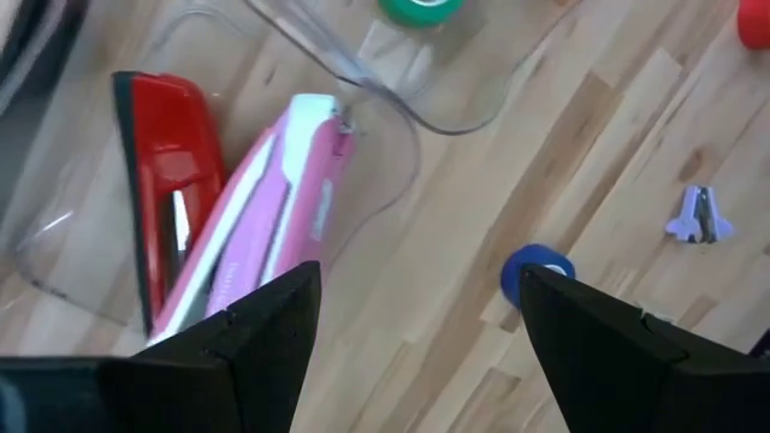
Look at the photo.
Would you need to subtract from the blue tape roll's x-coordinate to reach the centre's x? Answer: yes
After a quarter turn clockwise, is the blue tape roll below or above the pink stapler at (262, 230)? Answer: below
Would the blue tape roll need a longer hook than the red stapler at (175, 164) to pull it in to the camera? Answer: yes
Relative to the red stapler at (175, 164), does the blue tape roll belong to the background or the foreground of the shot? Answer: the background
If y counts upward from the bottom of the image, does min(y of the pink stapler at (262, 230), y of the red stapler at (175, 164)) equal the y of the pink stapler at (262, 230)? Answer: yes
